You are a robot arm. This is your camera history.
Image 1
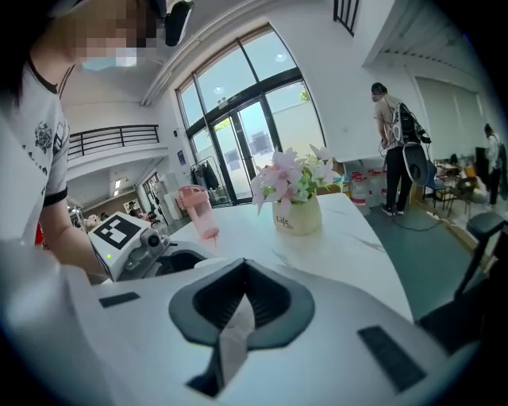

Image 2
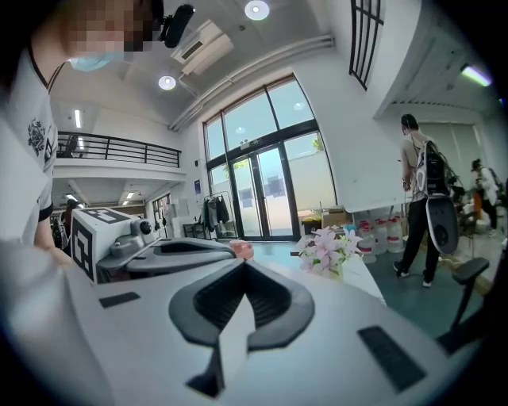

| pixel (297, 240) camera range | 9 ft |
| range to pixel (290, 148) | 8 ft |
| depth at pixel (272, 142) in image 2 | 9 ft |
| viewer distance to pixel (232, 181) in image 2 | 11 ft |
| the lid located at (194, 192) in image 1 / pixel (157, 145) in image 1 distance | 14 ft |
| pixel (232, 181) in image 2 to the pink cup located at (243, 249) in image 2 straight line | 10 ft |
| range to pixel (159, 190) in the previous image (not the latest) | 12 ft |
